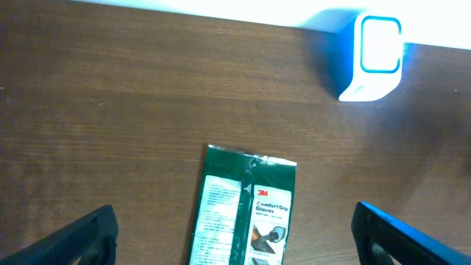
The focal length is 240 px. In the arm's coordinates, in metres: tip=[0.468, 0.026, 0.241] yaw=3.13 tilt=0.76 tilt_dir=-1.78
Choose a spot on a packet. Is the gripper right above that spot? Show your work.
Packet: at (244, 208)
Spot straight below the gripper: (202, 207)
Error right in the picture ≈ 0.060 m
Error up in the picture ≈ -0.001 m
Picture right, in the arm's axes = (cos(yaw), sin(yaw)) = (cos(3.13), sin(3.13)) = (-1.000, 0.012)
Picture up, in the arm's axes = (-sin(yaw), cos(yaw)) = (-0.012, -1.000)
Move = error right · picture right + error up · picture up = 0.060 · (-1.000, 0.012) + (-0.001) · (-0.012, -1.000) = (-0.060, 0.002) m
Goal = tip + move = (0.468, 0.026) + (-0.060, 0.002) = (0.408, 0.028) m
Distance to move = √((-0.060)² + 0.002²) = 0.060 m
Lined up (within 0.02 m)? 0.060 ≥ 0.02, so no
